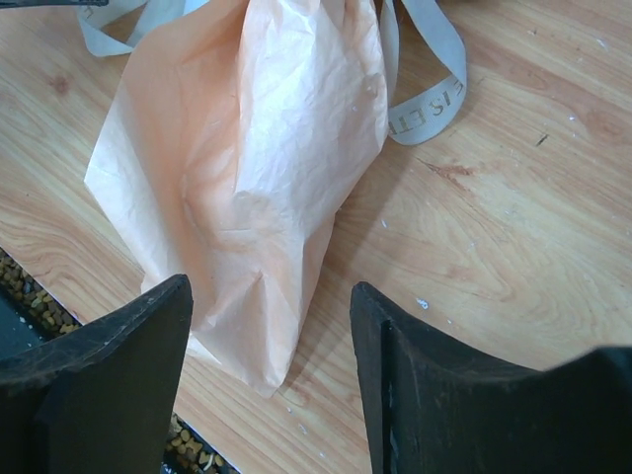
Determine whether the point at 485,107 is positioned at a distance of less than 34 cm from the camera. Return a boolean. True
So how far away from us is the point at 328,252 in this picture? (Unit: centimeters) Estimated at 23.7 cm.
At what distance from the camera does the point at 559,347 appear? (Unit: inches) That's 8.4 in.
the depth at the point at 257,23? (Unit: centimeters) Approximately 17.7 cm.
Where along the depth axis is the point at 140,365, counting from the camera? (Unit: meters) The depth is 0.097 m.
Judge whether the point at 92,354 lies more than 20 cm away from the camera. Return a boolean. False
